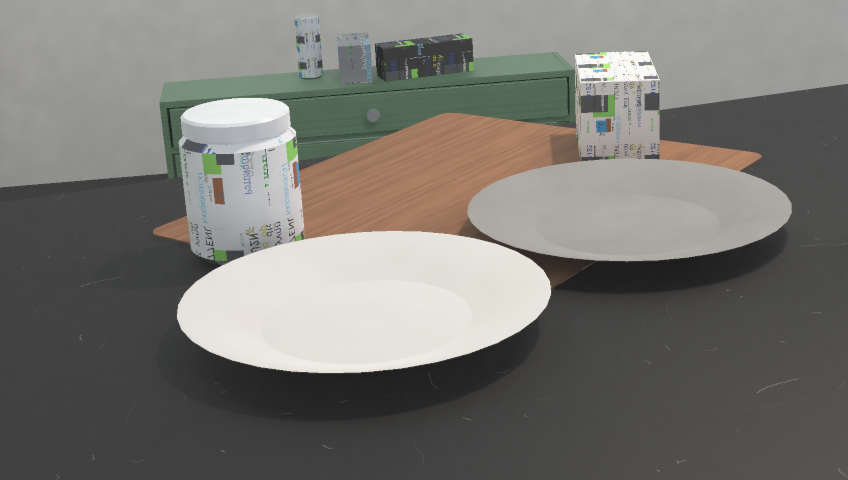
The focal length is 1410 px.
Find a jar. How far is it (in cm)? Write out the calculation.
Location: (240, 178)
Edges: (232, 99), (250, 253)
Apparent size = √((250 − 232)² + (253 − 99)²) = 155 px
Physical size ≈ 11.6 cm
Depth = focal length × physical size / apparent size = 1410 × 11.6 / 155 = 105.5 cm
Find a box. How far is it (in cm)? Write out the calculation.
Location: (617, 106)
Edges: (576, 106), (659, 104)
Apparent size = √((659 − 576)² + (106 − 104)²) = 83 px
Physical size ≈ 6.8 cm
Depth = focal length × physical size / apparent size = 1410 × 6.8 / 83 = 115.5 cm
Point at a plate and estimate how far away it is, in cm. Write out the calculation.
Location: (363, 302)
Edges: (178, 311), (550, 292)
Apparent size = √((550 − 178)² + (311 − 292)²) = 372 px
Physical size ≈ 23.2 cm
Depth = focal length × physical size / apparent size = 1410 × 23.2 / 372 = 87.9 cm
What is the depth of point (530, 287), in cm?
89.0
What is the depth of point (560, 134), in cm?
128.9
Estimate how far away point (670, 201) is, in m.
1.080
